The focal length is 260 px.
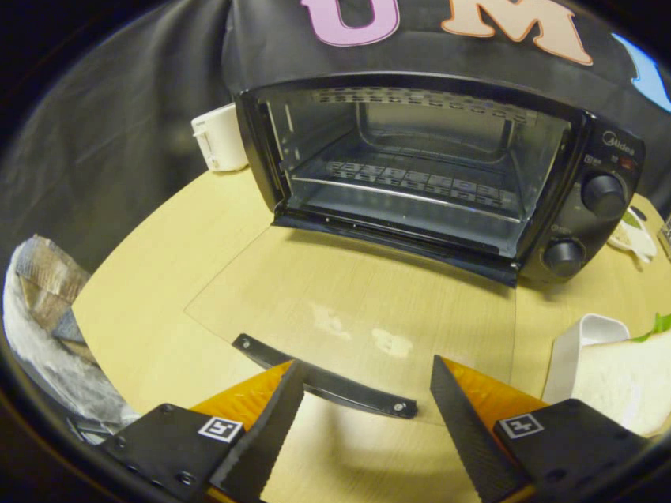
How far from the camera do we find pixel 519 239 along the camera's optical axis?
18.4 centimetres

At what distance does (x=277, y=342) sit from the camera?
0.729 feet

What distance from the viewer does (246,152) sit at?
0.788 feet

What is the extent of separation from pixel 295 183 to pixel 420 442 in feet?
1.01

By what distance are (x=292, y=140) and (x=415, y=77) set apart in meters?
0.16

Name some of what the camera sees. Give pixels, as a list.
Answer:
- sandwich (631, 381)
- toaster oven (430, 167)

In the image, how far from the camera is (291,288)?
261mm

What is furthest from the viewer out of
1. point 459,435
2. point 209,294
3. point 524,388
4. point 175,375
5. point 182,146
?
point 182,146

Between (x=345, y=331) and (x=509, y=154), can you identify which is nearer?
(x=345, y=331)

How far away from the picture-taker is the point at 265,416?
3.19 inches

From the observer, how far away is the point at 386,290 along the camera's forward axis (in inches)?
9.44

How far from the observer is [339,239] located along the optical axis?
296 millimetres

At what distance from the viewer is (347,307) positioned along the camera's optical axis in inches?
9.23

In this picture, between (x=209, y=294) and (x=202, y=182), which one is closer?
(x=209, y=294)

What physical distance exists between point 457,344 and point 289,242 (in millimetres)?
222

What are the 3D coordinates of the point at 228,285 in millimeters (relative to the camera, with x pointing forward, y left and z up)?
(279, 124, -43)

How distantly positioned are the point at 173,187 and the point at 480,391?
849 millimetres

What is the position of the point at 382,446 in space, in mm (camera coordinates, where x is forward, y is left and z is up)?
(142, -29, -172)
